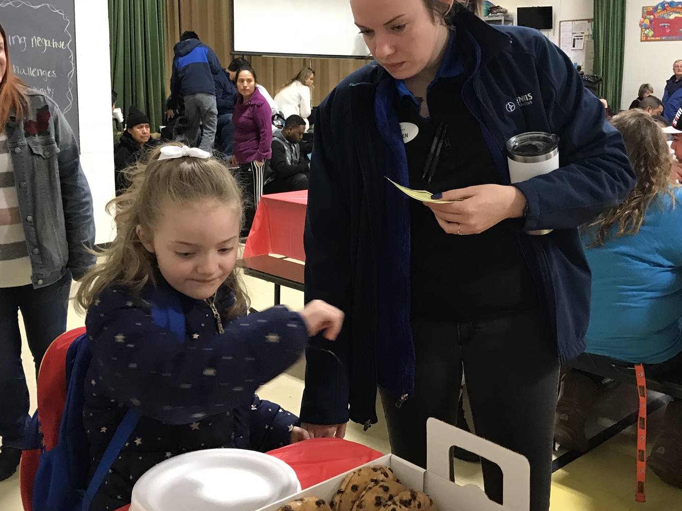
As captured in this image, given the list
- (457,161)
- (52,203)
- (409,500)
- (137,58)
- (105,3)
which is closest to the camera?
(409,500)

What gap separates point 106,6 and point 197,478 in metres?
4.79

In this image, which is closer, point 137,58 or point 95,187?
point 95,187

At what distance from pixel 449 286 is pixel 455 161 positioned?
223 mm

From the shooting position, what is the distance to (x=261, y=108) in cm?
633

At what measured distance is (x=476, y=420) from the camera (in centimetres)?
146

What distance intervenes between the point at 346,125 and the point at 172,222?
14.5 inches

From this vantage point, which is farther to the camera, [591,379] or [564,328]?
[591,379]

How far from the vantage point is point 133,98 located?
7.52m

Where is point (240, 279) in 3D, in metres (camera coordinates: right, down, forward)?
(-0.19, 0.05, 1.44)

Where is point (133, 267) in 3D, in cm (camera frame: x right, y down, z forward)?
(-34, 2, 122)

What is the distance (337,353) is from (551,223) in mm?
463

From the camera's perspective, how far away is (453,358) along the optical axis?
1.40 metres

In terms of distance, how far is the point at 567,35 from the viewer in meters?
10.3

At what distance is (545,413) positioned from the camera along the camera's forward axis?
4.68ft

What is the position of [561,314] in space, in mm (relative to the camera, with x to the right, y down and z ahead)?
(389, 104, 1334)

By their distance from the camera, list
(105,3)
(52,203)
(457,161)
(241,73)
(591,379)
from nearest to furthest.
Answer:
(457,161) → (52,203) → (591,379) → (105,3) → (241,73)

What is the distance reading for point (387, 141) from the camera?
131 centimetres

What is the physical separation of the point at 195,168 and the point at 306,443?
1.66 feet

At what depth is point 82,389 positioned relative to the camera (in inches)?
49.6

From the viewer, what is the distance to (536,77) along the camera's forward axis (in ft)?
4.32

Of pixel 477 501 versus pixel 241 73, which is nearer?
pixel 477 501

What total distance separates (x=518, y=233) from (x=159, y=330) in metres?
0.63
